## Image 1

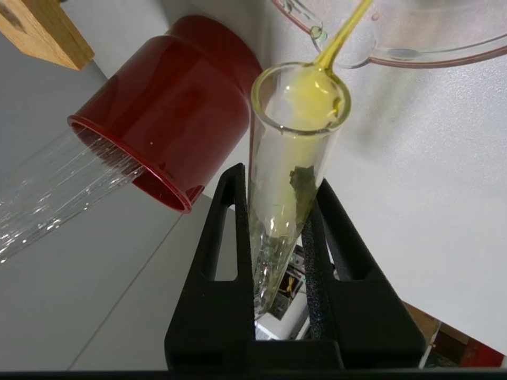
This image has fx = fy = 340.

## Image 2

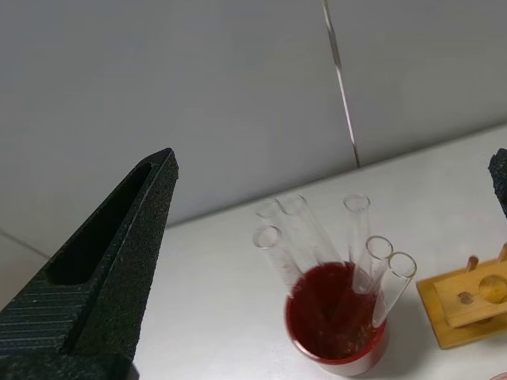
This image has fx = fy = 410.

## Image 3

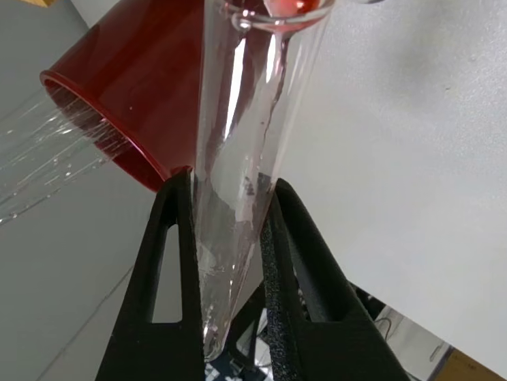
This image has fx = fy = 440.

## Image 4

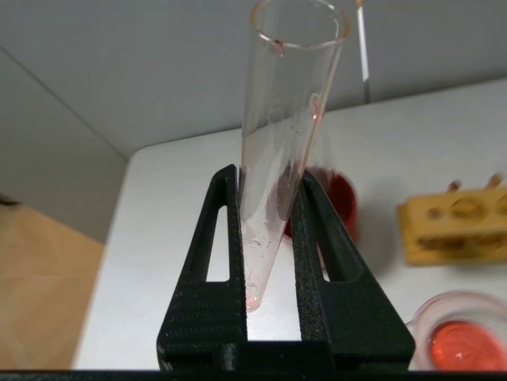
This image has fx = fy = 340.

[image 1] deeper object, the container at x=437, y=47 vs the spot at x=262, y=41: The spot at x=262, y=41
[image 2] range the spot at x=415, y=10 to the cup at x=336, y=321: 28.5 cm
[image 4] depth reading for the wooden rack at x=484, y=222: 26.9 cm
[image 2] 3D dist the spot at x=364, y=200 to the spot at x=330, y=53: 18.8 cm
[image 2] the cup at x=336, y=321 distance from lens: 36.1 cm
